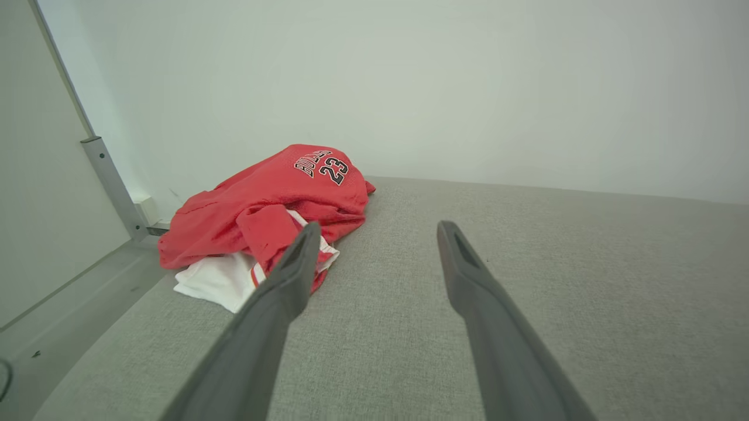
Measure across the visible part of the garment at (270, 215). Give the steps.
Actual size ≈ 25.7 cm
Edge pixels: (168, 268), (358, 170)
Apparent size = √((358 - 168)² + (268 - 170)²) = 214 px
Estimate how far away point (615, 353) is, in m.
0.210
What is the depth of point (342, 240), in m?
0.341
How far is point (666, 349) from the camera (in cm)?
20.9
